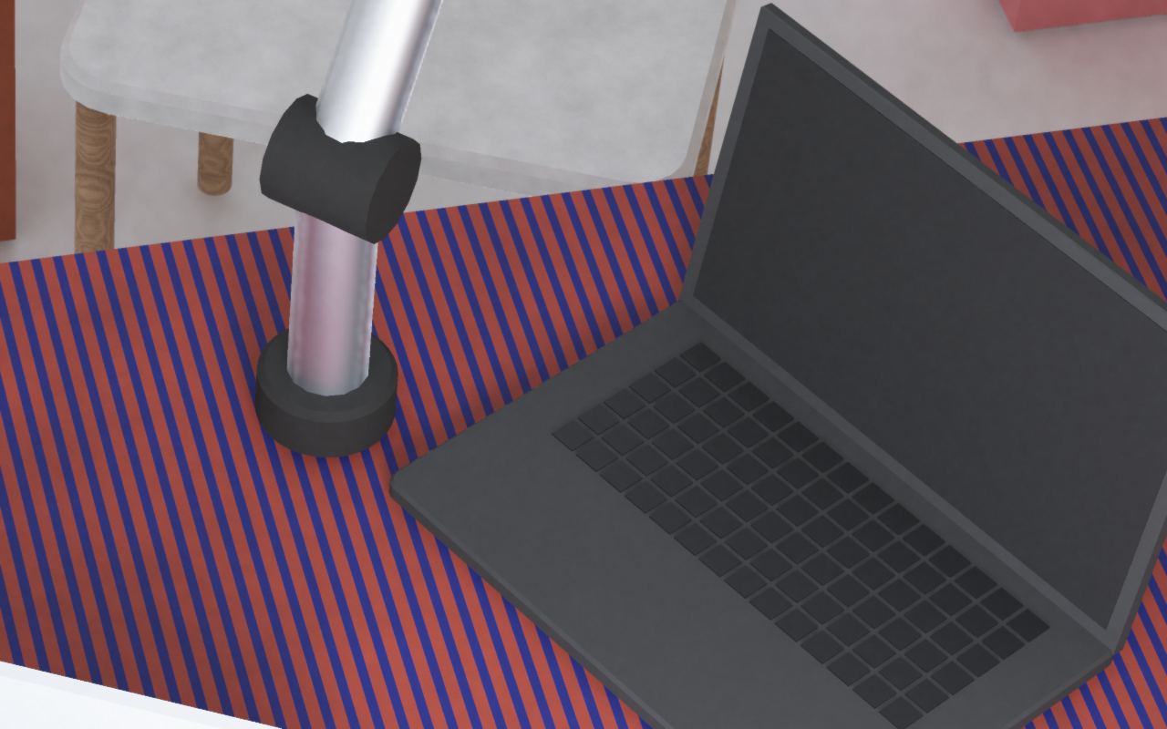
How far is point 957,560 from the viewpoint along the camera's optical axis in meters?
2.397

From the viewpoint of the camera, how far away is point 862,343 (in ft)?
7.948

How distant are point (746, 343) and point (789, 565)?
0.519 ft

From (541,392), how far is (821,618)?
211mm

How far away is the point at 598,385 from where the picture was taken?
8.091ft

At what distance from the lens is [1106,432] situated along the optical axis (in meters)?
2.315

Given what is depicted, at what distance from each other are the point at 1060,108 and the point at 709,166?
0.314 metres

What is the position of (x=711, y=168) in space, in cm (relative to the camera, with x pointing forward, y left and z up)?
(375.1, -10.5, 16.1)

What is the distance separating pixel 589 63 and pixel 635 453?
0.752 meters

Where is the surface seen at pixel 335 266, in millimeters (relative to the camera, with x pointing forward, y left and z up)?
(2343, 127, 50)

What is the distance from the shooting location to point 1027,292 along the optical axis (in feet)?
7.620

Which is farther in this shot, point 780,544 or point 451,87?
point 451,87

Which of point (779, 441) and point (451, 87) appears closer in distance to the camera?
point (779, 441)

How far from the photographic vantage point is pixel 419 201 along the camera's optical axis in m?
3.694

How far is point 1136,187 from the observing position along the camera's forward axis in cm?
263.1

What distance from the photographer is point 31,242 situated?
11.887ft

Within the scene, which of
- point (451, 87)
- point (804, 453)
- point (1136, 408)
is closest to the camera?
point (1136, 408)

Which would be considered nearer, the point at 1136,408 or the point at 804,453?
the point at 1136,408

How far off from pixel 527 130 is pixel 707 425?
67.1 cm

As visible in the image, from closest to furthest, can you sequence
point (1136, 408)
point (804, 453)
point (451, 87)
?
point (1136, 408) < point (804, 453) < point (451, 87)

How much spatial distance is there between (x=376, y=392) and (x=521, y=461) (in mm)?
85

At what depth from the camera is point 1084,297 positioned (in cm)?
229.4

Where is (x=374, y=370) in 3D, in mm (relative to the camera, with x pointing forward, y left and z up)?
(2427, 111, -3)
